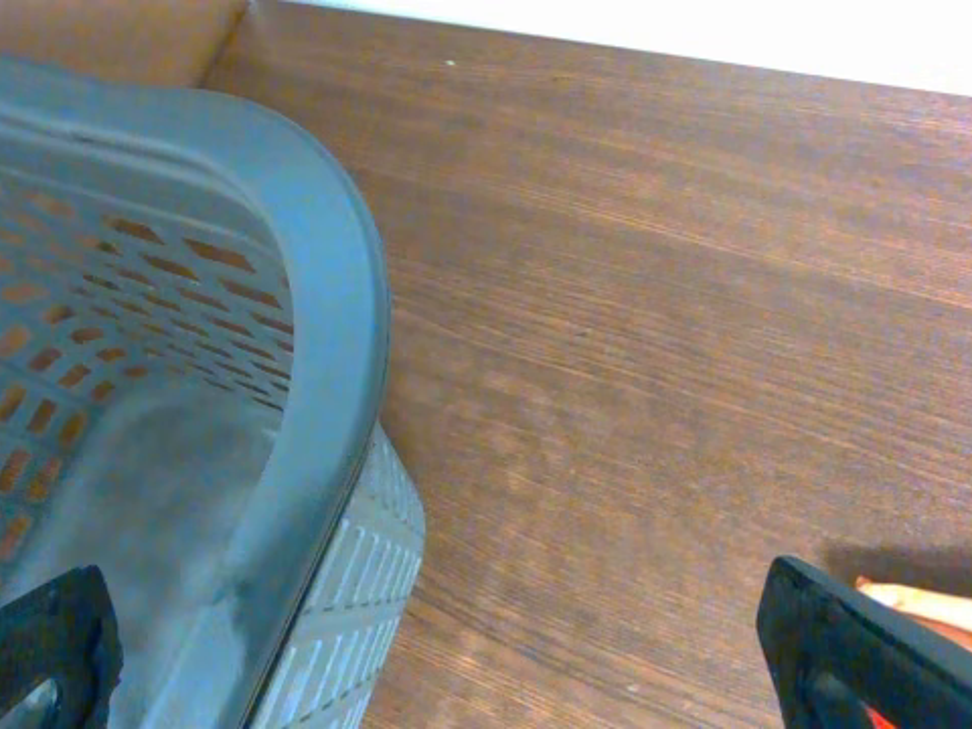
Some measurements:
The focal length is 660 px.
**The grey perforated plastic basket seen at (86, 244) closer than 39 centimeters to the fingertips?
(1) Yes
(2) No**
1

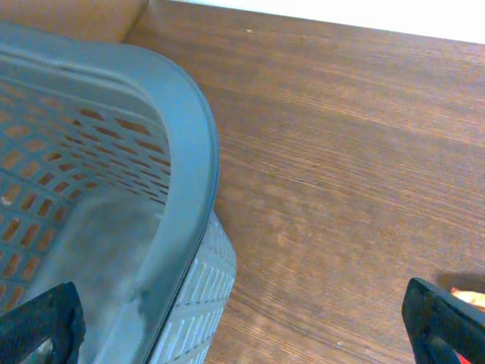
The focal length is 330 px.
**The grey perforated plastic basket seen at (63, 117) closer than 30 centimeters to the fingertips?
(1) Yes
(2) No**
1

